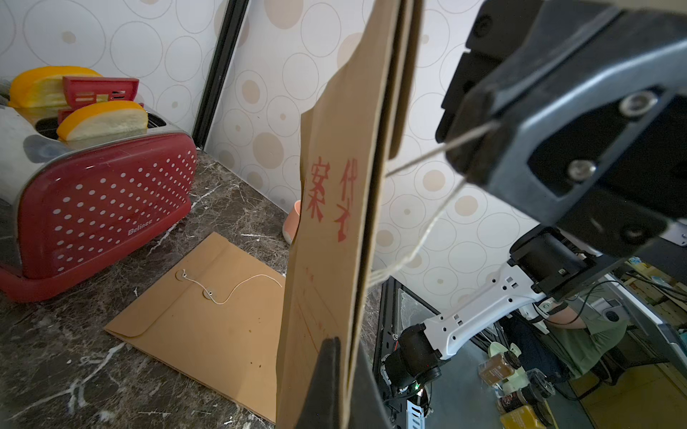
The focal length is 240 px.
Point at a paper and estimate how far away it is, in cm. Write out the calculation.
Pixel: (215, 341)
Opposite edges: (189, 376), (254, 258)
Size in pixels = √((254 − 189)² + (376 − 258)²) = 135 px
Actual size ≈ 23.1 cm
Distance = focal length × actual size ÷ size in pixels = 240 × 23.1 ÷ 135 = 41.1 cm
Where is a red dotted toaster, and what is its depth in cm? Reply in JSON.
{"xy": [91, 195], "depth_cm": 28.6}
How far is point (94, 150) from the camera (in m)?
0.28
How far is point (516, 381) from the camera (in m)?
0.64
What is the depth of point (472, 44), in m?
0.11
